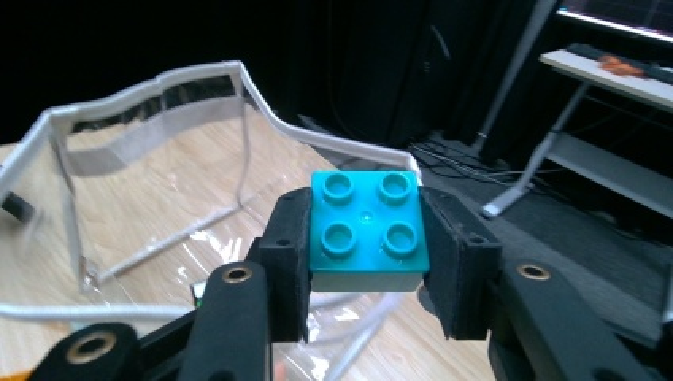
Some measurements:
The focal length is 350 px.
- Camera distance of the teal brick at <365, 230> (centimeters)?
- About 10 cm.
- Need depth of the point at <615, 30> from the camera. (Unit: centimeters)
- 141 cm from the camera.
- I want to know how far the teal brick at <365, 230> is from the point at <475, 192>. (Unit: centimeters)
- Straight line: 181 cm.
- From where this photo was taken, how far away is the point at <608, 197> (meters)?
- The camera is 1.77 m from the point at <608, 197>.
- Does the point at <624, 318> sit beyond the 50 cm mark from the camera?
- Yes
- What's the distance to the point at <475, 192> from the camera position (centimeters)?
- Around 176 cm.
